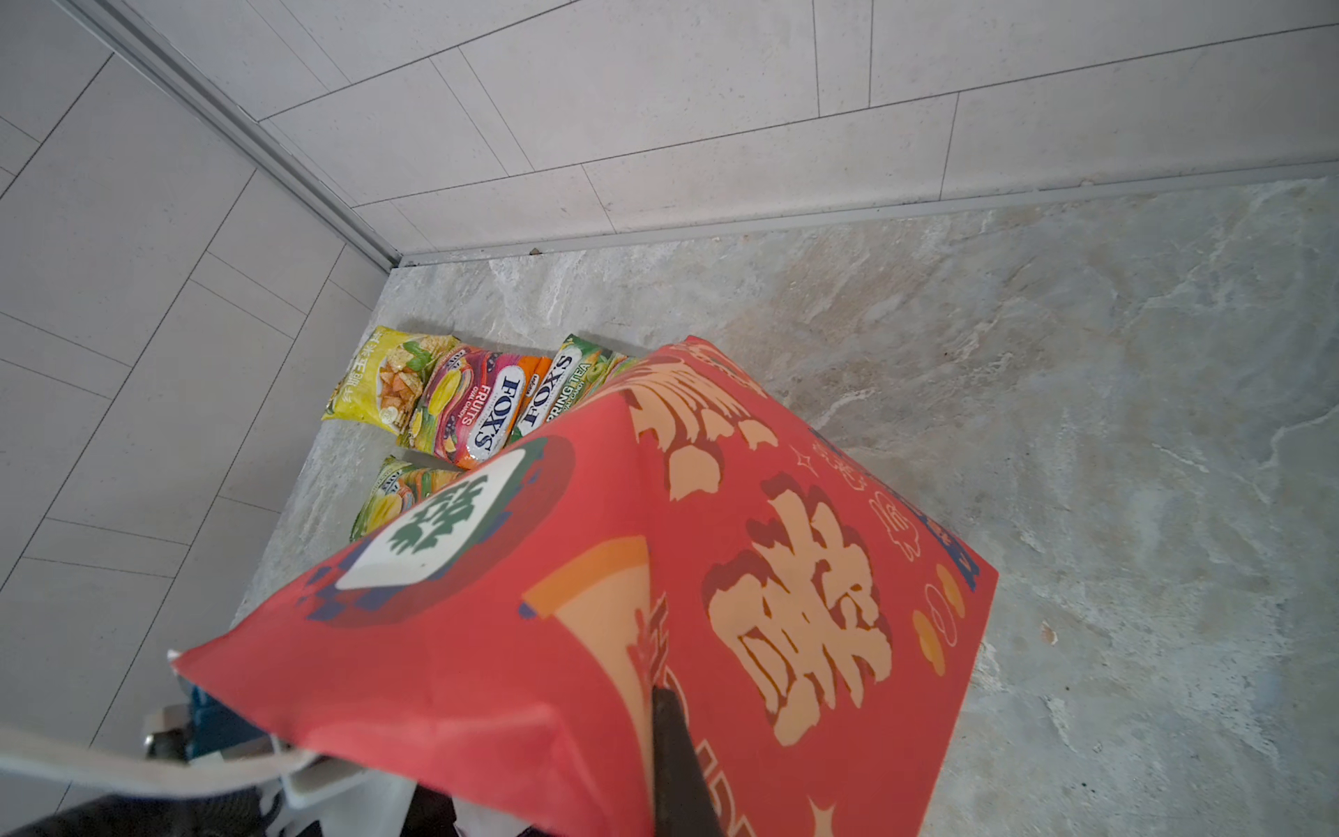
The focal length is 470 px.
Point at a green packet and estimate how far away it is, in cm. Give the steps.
Position in the image: (579, 367)
Opposite edges: (513, 427), (599, 345)
Size in pixels = √((599 - 513)² + (427 - 345)²) = 119 px
Physical size ≈ 11.1 cm
Distance from the camera = focal length · physical size / size in pixels = 470 · 11.1 / 119 = 43.8 cm
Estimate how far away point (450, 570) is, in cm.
8.9
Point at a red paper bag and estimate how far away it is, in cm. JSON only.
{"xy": [671, 545], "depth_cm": 12.6}
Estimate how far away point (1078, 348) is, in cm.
32.2
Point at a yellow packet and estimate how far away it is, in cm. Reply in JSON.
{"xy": [379, 390], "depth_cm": 53.7}
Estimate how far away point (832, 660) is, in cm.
13.4
